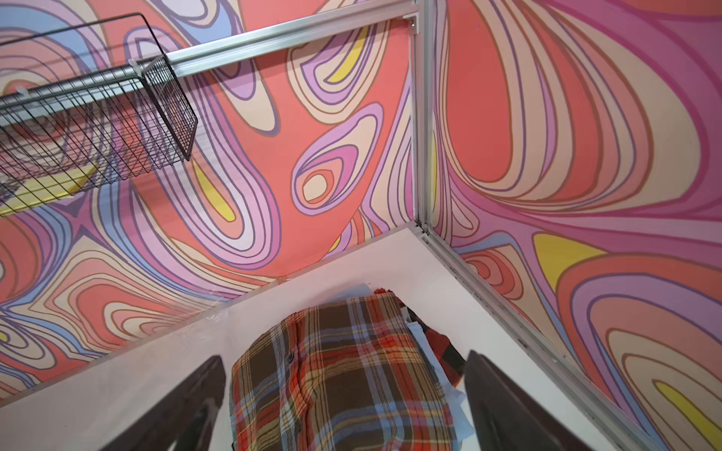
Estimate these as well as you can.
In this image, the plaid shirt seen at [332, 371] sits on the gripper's left.
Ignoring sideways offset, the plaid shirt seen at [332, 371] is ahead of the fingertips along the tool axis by 12.9cm.
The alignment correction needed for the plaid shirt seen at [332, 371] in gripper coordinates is 2.2cm to the left and 18.5cm down.
